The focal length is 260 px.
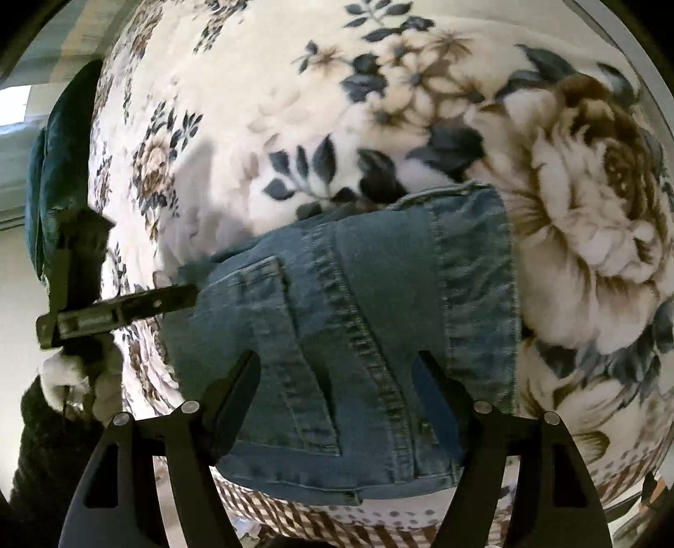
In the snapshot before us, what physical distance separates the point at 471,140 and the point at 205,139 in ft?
0.743

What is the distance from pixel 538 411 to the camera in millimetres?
124

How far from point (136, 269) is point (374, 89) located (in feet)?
1.274

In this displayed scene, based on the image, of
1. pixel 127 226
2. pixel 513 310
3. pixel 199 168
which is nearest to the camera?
pixel 513 310

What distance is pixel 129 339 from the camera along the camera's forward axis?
1.280ft

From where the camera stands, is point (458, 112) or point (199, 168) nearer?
point (458, 112)

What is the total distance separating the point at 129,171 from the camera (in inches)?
11.57

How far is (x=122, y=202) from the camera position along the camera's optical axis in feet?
1.035

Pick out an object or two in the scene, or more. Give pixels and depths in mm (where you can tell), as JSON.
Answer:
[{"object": "dark teal cushion", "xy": [55, 169]}, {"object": "floral blanket", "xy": [421, 106], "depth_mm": 125}]

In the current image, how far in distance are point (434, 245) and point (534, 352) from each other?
99 millimetres

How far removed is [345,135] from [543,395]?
0.716 feet

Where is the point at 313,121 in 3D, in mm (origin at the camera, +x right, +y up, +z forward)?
(-17, 115, 156)

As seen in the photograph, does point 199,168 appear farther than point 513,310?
Yes

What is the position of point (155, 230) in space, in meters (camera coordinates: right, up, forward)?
(-0.229, 0.069, 0.264)

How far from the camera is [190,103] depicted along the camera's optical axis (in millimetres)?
207

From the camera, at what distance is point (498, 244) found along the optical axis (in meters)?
0.098

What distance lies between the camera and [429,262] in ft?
0.363

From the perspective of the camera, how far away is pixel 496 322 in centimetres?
10.2
